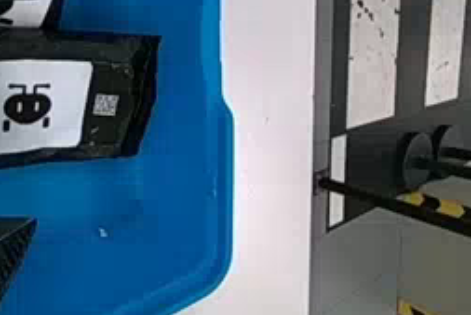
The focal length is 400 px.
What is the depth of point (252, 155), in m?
0.369
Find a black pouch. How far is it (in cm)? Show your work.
Pixel: (23, 95)
Edge pixels: (28, 30), (33, 162)
Span in the image = sqrt((33 - 28)**2 + (162 - 30)**2) = 132 px
True span ~ 7.1 cm
Distance from the camera = focal length * true span / span in the image = 400 * 7.1 / 132 = 21.5 cm
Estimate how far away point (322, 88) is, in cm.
165.0
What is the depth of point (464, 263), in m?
1.983
